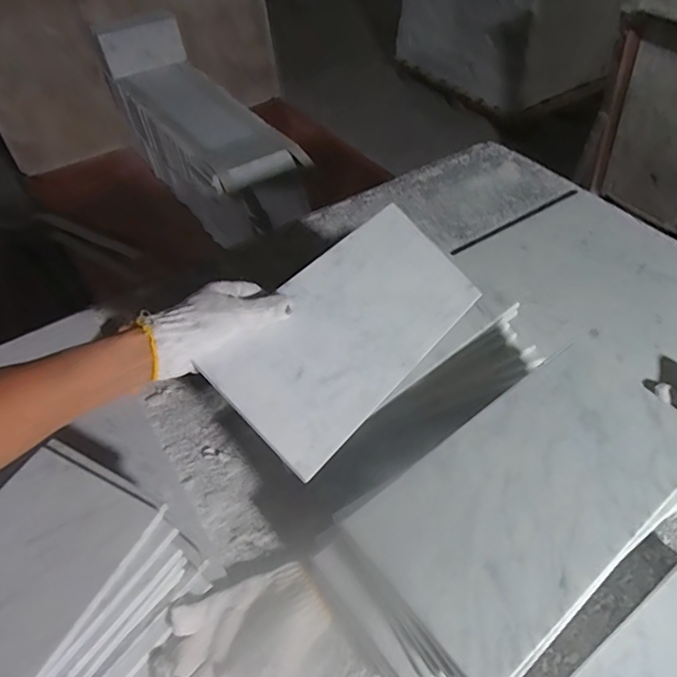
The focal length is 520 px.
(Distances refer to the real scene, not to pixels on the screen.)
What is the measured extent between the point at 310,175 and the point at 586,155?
998mm

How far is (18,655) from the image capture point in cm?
41.1

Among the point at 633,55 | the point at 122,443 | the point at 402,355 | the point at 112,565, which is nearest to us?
the point at 112,565

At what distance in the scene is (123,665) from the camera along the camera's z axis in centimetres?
46.2

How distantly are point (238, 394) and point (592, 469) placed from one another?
31.3 centimetres

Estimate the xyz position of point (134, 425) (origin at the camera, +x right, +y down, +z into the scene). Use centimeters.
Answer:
(-25.4, 10.8, 65.4)

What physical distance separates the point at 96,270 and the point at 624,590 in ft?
5.490

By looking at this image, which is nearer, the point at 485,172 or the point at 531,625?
the point at 531,625

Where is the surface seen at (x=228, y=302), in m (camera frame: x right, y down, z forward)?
(-0.100, -0.033, 0.480)

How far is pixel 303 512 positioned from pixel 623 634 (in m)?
0.319

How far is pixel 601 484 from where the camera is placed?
0.439 m

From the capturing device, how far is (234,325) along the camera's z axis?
470mm

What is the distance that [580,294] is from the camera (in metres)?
0.808

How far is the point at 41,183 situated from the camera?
2125 millimetres

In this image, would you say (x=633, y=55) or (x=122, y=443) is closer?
(x=122, y=443)

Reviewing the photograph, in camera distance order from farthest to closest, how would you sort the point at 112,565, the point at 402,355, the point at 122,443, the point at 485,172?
the point at 485,172
the point at 122,443
the point at 402,355
the point at 112,565

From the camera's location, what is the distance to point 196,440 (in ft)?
2.096

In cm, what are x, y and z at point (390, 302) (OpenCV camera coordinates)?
(5.7, -3.9, 57.1)

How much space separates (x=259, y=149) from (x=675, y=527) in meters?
1.479

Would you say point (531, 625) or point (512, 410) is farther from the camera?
point (512, 410)

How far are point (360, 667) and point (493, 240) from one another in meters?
0.658

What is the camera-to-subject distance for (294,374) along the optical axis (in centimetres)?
49.7

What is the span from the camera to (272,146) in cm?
164.6
